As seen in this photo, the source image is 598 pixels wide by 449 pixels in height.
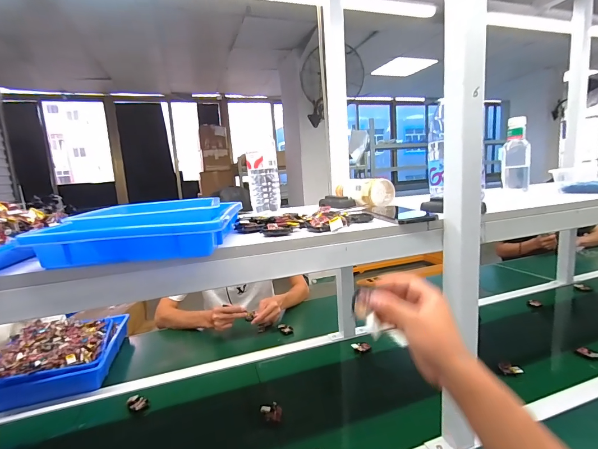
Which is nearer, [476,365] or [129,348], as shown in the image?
[476,365]

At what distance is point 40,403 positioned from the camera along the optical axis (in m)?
0.795

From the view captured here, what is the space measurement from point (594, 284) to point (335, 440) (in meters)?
2.165

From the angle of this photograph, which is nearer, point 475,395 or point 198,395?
point 475,395

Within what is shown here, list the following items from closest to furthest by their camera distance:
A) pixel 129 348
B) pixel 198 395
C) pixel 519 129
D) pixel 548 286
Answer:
1. pixel 198 395
2. pixel 519 129
3. pixel 129 348
4. pixel 548 286

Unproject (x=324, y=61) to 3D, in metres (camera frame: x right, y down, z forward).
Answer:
(0.070, -0.449, 0.875)

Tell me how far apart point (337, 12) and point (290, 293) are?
873mm

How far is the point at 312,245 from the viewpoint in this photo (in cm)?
47.4

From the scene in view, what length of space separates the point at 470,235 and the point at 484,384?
24.9 cm

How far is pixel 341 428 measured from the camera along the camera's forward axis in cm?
101.7

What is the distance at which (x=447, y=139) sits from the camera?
0.501 meters

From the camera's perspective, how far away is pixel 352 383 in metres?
1.007

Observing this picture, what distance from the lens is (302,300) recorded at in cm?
120.0

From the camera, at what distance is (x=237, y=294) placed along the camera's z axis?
48.34 inches

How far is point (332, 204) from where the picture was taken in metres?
0.750

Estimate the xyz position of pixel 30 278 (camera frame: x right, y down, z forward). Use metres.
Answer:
(-0.309, 0.062, 0.365)

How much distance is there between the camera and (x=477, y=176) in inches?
19.10

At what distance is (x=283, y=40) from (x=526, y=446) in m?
2.811

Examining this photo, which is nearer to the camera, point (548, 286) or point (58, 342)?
point (58, 342)

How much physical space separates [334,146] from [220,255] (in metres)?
0.572

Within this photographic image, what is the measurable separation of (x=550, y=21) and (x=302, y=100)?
1.838m

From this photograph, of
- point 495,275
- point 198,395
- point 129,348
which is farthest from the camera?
point 495,275

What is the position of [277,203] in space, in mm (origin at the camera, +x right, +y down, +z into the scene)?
(-50, -49, 738)
